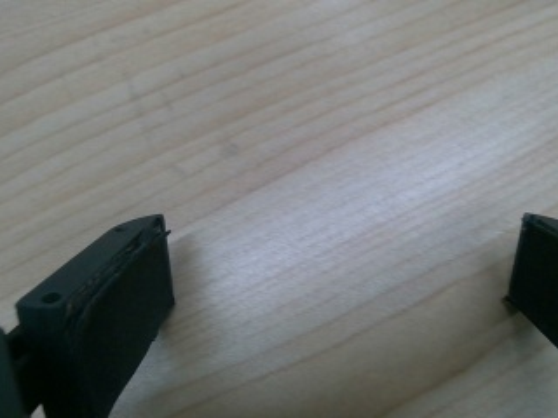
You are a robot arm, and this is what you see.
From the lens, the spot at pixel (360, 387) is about 0.09 m away.
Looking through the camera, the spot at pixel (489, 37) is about 0.12 m away.
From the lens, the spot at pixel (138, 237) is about 0.08 m away.
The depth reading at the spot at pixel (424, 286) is 0.10 m.
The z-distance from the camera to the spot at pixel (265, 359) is 0.09 m.
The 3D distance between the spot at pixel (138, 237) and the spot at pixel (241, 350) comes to 0.04 m.
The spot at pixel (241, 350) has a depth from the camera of 0.10 m.
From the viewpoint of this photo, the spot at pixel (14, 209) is 0.11 m away.
